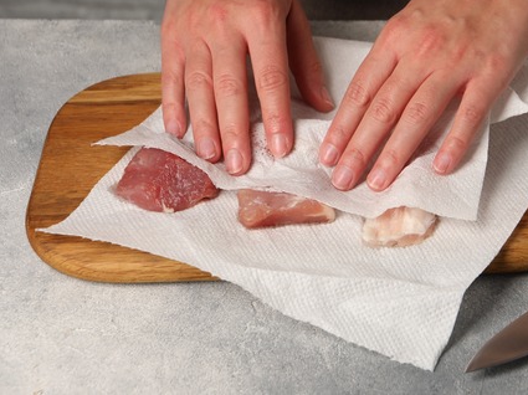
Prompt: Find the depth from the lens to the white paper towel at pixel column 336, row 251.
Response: ~97 cm

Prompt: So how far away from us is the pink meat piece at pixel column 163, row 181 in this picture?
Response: ~100 cm

